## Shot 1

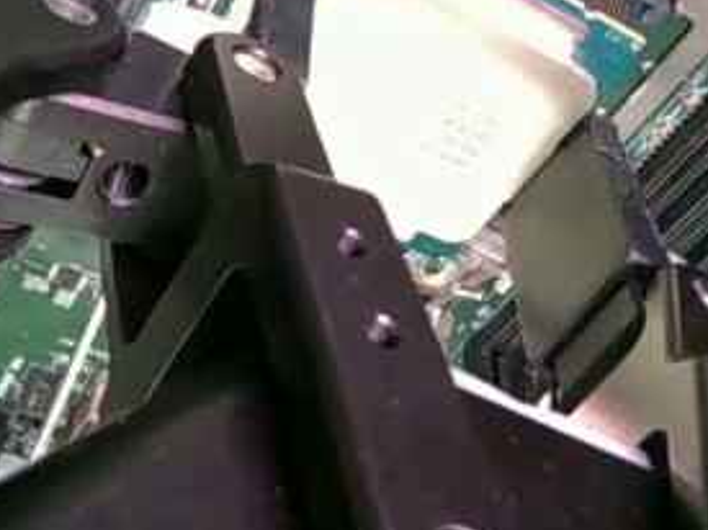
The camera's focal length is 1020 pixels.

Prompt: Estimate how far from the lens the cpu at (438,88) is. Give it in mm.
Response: I'd estimate 149 mm.

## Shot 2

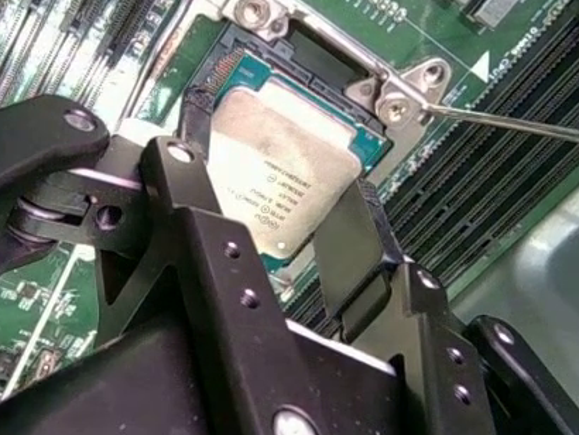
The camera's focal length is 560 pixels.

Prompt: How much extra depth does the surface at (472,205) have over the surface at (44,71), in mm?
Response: Something like 40 mm.

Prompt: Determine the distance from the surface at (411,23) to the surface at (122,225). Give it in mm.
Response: That's roughly 90 mm.

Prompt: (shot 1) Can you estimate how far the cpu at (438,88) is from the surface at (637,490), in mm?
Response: ~73 mm

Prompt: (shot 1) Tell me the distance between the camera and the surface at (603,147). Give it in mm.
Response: Estimated at 144 mm.

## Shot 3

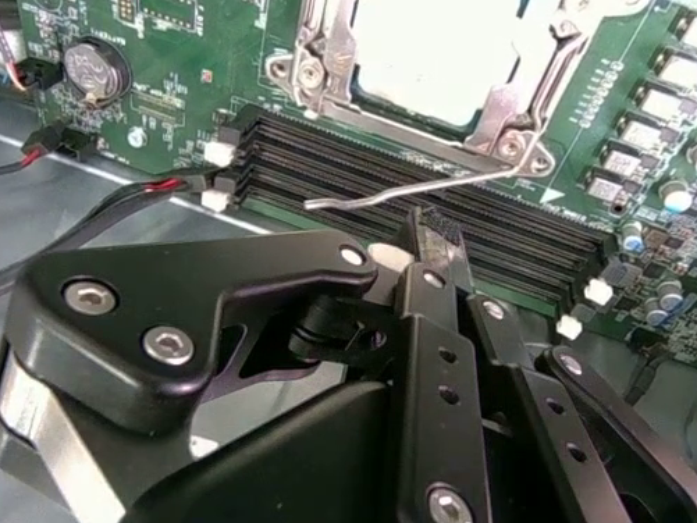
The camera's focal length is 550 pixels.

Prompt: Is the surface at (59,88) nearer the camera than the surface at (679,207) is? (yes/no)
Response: No

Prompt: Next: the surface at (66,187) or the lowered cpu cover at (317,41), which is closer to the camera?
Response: Pretty sure it's the lowered cpu cover at (317,41).

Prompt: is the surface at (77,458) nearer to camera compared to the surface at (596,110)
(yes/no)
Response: Yes

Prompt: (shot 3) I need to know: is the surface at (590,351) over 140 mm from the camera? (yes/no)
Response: Yes

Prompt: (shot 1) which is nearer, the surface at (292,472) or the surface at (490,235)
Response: Looks like the surface at (292,472).

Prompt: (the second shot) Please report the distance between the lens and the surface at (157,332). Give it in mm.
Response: Estimated at 73 mm.

